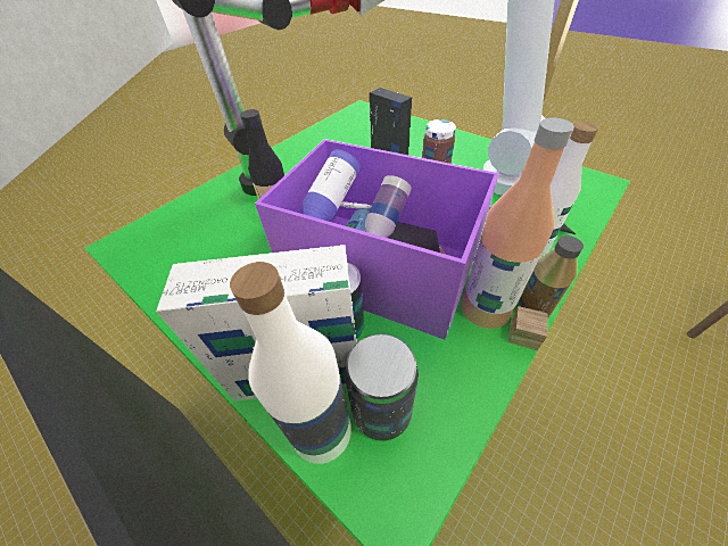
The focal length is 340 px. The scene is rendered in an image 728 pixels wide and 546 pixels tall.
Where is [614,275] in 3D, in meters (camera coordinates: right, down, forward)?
(1.068, 0.012, 1.437)

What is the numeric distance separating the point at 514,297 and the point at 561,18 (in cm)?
225.7

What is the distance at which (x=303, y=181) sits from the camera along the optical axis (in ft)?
1.851

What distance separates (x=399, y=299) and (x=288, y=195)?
0.242 meters

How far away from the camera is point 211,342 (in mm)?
351

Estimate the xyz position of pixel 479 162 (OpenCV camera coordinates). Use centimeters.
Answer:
(28.6, -27.4, 83.5)

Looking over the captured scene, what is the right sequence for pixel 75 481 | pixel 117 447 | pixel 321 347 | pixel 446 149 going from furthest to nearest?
1. pixel 446 149
2. pixel 117 447
3. pixel 75 481
4. pixel 321 347

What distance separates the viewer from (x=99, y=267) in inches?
63.32

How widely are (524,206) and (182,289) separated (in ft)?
1.187

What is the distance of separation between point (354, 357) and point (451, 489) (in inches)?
7.70

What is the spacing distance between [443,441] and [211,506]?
0.405 meters

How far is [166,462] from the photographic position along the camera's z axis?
53.2 centimetres

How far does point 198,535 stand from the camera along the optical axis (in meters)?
0.406

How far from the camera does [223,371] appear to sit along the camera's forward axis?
1.308 feet

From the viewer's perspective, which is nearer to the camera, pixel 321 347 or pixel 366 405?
pixel 321 347

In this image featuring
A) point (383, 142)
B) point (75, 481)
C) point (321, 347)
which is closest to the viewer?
point (321, 347)

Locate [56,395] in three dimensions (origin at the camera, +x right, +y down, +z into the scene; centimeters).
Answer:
(-34.4, 13.7, 37.8)

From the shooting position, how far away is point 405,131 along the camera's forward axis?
0.756m

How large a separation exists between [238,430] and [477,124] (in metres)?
2.364

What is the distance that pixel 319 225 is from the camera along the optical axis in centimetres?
45.2

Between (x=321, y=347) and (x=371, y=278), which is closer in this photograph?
(x=321, y=347)

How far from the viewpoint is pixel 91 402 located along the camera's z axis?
45.8cm
